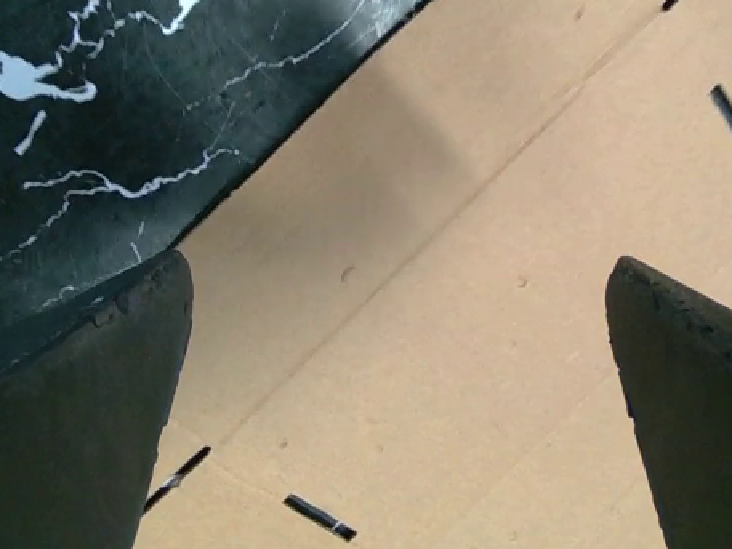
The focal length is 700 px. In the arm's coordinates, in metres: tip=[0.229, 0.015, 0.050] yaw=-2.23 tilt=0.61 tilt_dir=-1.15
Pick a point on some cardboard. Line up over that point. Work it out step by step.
Cardboard: pixel (521, 152)
Spot straight below the gripper: (352, 204)
Offset right in the image ≈ 0.048 m
Offset up in the image ≈ 0.010 m
Image right, in the arm's axes = (cos(yaw), sin(yaw)) = (cos(-2.23), sin(-2.23)) = (-0.612, -0.790)
Image up, in the arm's axes = (-sin(yaw), cos(yaw)) = (0.790, -0.612)
Move = offset right × image right + offset up × image up = 0.048 × (-0.612, -0.790) + 0.010 × (0.790, -0.612) = (-0.021, -0.044) m
Goal = tip + move = (0.229, 0.015) + (-0.021, -0.044) = (0.208, -0.029) m
Distance to move = √((-0.021)² + (-0.044)²) = 0.049 m
Lined up to begin with (within 0.02 m)? 0.049 ≥ 0.02, so no
